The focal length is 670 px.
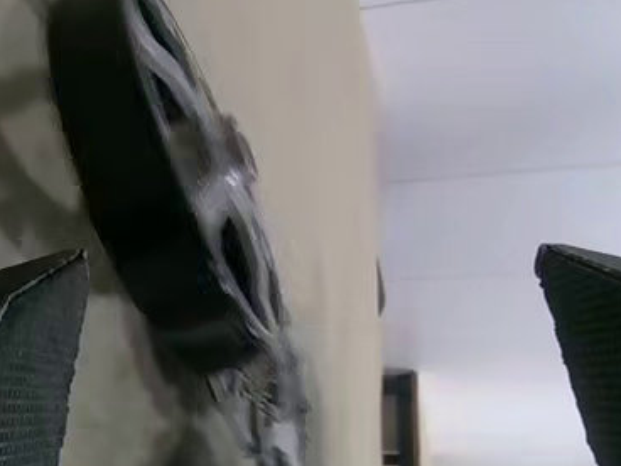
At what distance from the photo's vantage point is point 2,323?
0.072 meters

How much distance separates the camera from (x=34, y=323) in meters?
0.083

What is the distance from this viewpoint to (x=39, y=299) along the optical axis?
0.084 metres

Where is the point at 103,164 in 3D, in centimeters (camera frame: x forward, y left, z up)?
(13.0, 4.1, 1.4)

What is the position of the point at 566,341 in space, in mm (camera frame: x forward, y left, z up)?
(101, -38, -16)

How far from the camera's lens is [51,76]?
0.128 m

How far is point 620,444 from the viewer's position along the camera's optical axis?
87 millimetres

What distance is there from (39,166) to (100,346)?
42 mm

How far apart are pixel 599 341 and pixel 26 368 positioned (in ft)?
0.241

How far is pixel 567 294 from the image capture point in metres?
0.099

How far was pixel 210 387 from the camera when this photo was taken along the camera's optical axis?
0.658 feet

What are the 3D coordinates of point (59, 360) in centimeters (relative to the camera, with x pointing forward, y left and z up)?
(9.3, 3.6, -1.8)

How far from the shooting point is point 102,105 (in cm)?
12.6

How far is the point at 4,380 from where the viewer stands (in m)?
0.071

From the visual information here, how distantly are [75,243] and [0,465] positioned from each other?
2.74 inches
